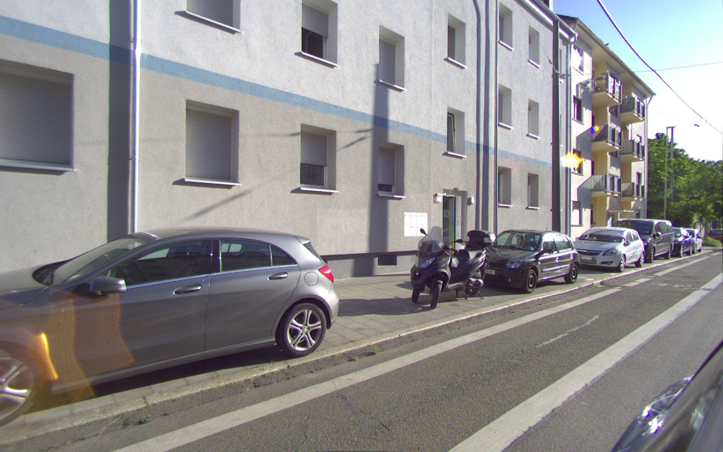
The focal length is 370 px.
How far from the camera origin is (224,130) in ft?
25.9

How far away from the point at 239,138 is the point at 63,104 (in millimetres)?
2874

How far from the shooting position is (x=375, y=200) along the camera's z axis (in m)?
10.2

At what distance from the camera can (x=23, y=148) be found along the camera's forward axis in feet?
19.1

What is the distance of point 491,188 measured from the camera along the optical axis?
46.1ft

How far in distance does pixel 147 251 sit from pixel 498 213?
12688 mm

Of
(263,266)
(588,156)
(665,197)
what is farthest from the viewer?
(665,197)

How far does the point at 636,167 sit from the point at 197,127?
3085cm

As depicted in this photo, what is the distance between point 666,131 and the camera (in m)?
40.2

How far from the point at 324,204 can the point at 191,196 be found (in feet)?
10.2

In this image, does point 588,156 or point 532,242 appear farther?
point 588,156

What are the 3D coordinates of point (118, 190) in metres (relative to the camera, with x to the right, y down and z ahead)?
(-4.04, -0.51, 6.34)

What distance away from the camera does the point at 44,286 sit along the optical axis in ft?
9.97

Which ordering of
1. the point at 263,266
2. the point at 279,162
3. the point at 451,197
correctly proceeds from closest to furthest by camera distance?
the point at 263,266 → the point at 279,162 → the point at 451,197

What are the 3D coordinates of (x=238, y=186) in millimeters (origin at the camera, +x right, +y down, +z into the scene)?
(-2427, -695, 7703)

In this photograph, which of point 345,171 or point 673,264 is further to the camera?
point 673,264

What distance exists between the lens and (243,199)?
306 inches

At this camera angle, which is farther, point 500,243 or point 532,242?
point 532,242

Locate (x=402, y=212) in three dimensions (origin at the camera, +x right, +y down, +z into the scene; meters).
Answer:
(1.34, -0.26, 10.90)

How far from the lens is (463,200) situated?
524 inches

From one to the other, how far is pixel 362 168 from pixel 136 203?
534cm

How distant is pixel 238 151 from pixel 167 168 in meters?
1.45

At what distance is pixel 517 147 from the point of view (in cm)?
1537
